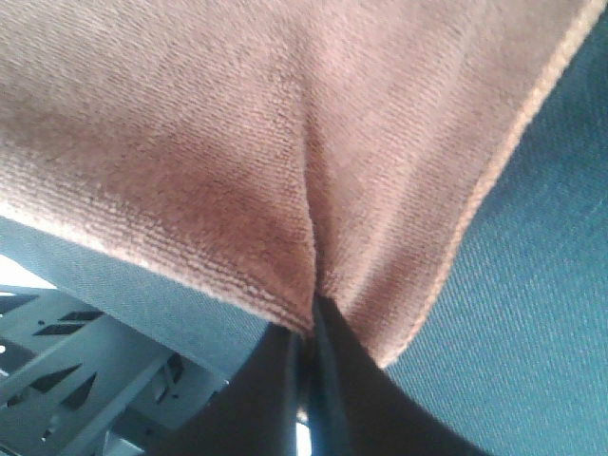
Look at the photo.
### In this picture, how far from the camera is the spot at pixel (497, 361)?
205 mm

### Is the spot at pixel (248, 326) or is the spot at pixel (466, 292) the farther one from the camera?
The spot at pixel (248, 326)

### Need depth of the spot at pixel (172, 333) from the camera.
274 mm

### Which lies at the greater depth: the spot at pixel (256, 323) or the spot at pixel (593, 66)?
The spot at pixel (256, 323)

